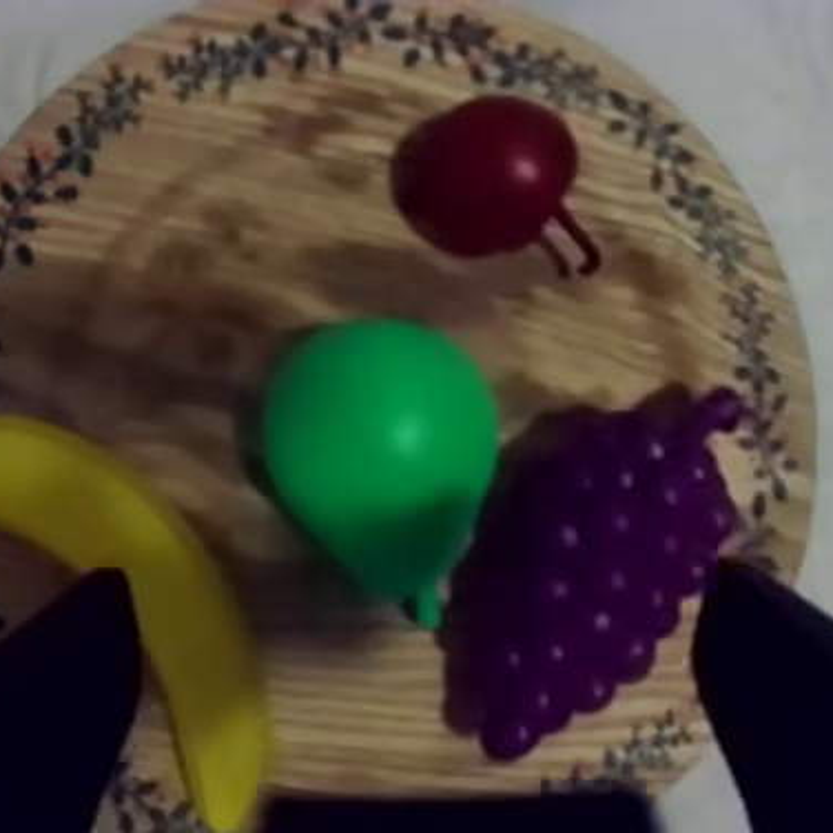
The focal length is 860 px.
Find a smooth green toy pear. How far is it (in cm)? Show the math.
Location: (379, 406)
Endpoints: (332, 557), (422, 326)
Span in pixels = sqrt((422 - 332)^2 + (557 - 326)^2) = 248 px
True span: about 6.9 cm
Distance = focal length * true span / span in pixels = 860 * 6.9 / 248 = 23.9 cm
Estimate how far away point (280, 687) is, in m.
0.275
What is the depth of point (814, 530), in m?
0.315
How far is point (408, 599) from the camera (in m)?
0.254
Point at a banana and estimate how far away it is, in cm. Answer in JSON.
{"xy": [29, 479], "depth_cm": 22.9}
